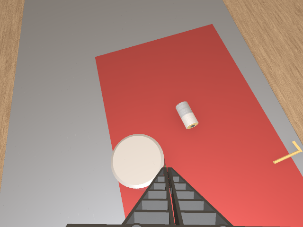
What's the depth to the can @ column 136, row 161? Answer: 10 in
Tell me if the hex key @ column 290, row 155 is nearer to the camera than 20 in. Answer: Yes
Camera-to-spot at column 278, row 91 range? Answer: 55 in
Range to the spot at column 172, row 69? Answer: 18 in
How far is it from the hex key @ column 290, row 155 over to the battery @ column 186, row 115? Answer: 8 in
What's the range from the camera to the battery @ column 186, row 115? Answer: 14 in
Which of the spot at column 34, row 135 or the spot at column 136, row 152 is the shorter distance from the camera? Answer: The spot at column 136, row 152
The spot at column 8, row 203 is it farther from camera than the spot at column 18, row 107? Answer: No
